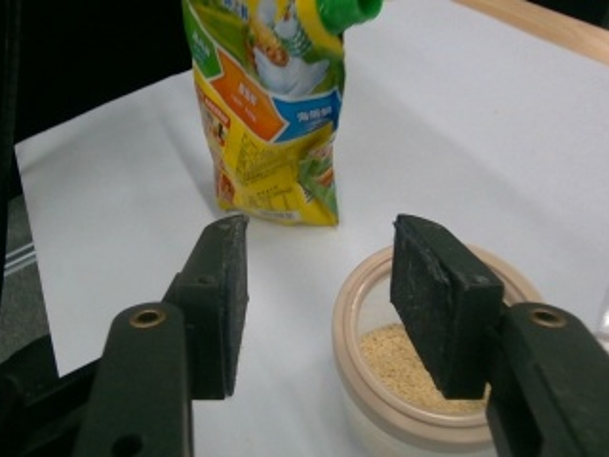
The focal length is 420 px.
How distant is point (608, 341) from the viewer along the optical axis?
9.06 inches

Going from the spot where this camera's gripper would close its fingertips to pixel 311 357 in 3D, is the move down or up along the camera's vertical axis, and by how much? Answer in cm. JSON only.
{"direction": "down", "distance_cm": 7.0}

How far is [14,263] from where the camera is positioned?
117.0 centimetres

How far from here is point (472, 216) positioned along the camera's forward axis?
29.4 centimetres

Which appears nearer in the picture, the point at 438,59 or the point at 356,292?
the point at 356,292

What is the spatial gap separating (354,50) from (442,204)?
0.23 m

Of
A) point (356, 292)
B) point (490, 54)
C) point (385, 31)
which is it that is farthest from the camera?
point (385, 31)

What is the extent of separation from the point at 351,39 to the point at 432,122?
16.9cm

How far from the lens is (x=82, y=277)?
308 mm

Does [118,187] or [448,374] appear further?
[118,187]

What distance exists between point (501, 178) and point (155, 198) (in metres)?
0.28

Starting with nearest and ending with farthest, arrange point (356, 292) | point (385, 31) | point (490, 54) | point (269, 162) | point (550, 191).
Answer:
point (356, 292) < point (269, 162) < point (550, 191) < point (490, 54) < point (385, 31)

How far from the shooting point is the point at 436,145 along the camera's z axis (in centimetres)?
34.1

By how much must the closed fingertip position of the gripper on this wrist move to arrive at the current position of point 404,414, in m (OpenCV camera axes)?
(0.028, 0.054, 0.024)

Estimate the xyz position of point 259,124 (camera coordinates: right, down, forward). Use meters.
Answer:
(-0.024, -0.056, 0.223)

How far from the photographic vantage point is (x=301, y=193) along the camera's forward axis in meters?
0.28

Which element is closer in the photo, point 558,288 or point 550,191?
point 558,288

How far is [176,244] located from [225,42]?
0.16 metres

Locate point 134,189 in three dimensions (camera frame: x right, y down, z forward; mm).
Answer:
(-150, -34, 357)

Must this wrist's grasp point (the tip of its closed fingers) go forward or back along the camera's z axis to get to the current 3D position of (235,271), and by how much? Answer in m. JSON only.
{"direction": "back", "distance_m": 0.024}

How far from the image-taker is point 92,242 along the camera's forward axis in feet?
1.07

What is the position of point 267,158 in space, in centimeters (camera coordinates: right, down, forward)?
(-2.2, -4.1, 24.2)

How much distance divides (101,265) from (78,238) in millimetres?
41

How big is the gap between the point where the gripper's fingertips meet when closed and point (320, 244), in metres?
0.18

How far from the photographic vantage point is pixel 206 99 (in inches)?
10.16

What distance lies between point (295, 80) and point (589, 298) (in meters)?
0.21

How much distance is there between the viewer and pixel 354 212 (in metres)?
0.31
